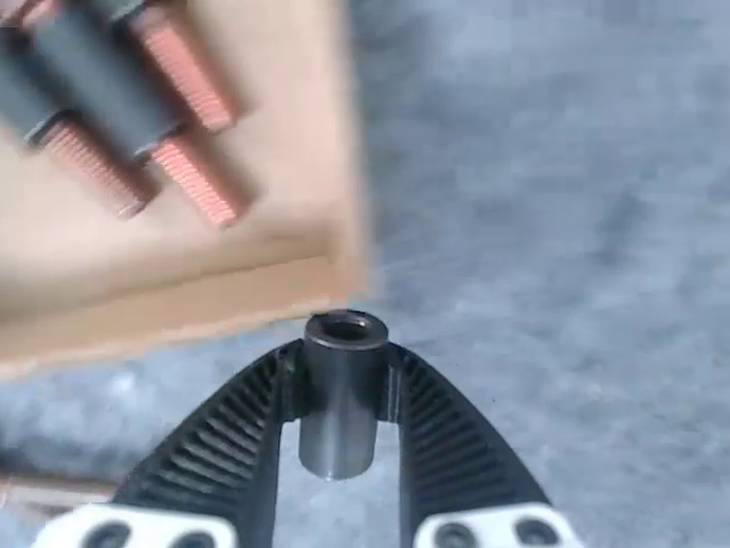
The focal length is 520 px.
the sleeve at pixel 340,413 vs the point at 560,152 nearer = sleeve at pixel 340,413
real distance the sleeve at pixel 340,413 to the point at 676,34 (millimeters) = 127
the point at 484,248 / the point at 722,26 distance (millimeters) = 82
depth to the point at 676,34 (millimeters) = 132
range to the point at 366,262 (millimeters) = 155
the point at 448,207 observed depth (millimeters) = 148
